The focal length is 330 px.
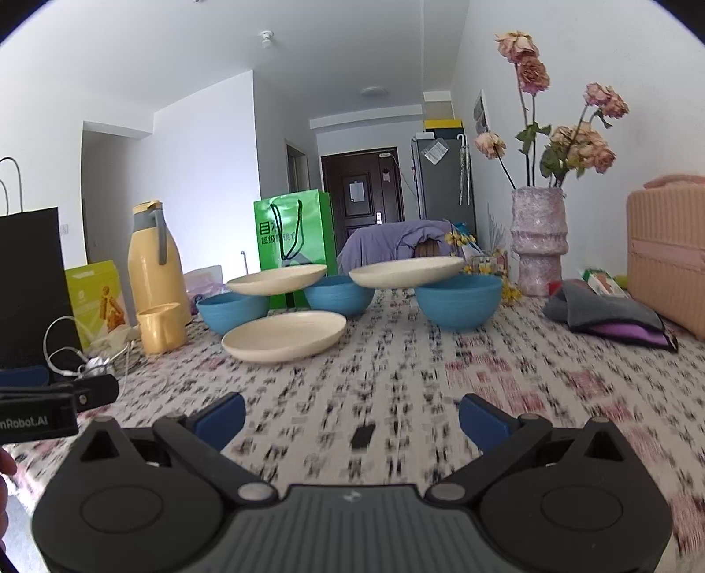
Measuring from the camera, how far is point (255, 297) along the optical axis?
0.551m

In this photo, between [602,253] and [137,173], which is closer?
[602,253]

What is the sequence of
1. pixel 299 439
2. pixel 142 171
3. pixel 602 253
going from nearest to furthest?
pixel 299 439 → pixel 602 253 → pixel 142 171

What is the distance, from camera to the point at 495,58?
134.9 cm

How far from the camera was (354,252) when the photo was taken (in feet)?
4.492

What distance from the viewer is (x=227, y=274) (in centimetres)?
301.5

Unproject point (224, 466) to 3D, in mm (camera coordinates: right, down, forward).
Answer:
(-28, 32, 62)

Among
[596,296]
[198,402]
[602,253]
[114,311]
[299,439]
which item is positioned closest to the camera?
[299,439]

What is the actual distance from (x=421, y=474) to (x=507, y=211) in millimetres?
2073

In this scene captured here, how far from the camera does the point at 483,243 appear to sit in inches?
105.84

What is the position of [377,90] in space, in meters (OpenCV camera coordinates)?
(0.299, -2.772, 3.286)

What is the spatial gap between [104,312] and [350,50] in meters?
3.057

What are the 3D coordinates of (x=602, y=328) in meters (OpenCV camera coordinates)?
(0.351, 0.014, 0.364)

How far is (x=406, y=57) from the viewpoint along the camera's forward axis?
244.4 cm

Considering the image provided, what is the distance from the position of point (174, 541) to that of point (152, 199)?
12.649ft

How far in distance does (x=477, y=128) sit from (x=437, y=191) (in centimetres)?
86.4

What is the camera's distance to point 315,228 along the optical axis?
0.710 metres

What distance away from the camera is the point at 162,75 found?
2.019 metres

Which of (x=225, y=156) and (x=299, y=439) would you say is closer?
(x=299, y=439)

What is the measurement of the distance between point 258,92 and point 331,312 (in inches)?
122.70

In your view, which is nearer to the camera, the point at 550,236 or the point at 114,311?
the point at 550,236

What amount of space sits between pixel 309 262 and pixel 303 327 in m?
0.239

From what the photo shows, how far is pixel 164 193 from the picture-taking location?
2.894 m
